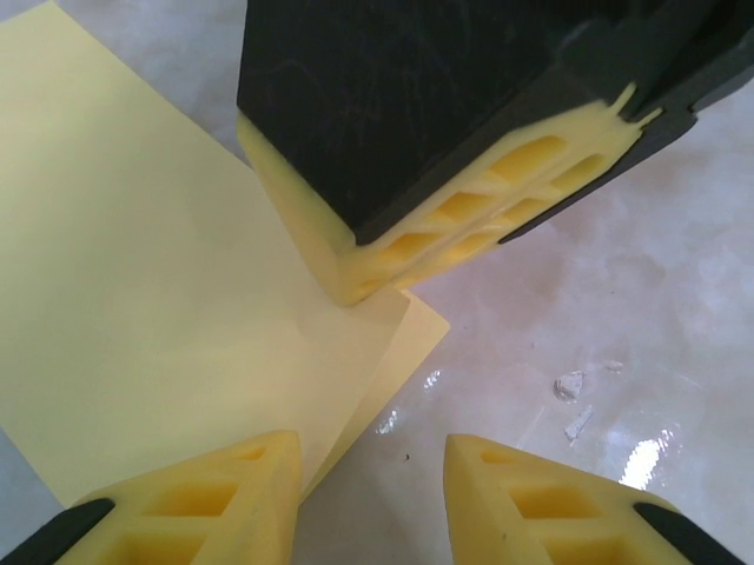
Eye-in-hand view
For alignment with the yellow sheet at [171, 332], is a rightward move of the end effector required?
No
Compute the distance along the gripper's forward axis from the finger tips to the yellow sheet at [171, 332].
Approximately 1.6 in.
